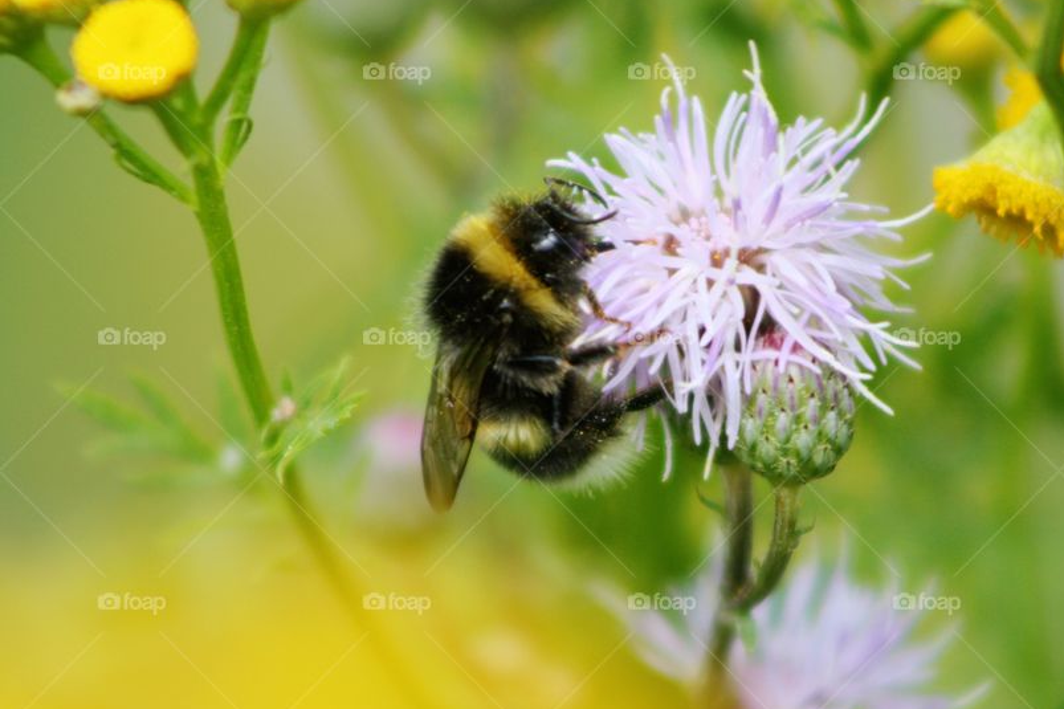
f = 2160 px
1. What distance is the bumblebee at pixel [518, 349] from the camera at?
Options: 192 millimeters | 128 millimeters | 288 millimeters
128 millimeters
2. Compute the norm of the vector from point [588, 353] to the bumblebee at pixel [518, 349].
4 millimeters.
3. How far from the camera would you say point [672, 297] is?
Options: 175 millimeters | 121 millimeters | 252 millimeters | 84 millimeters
121 millimeters
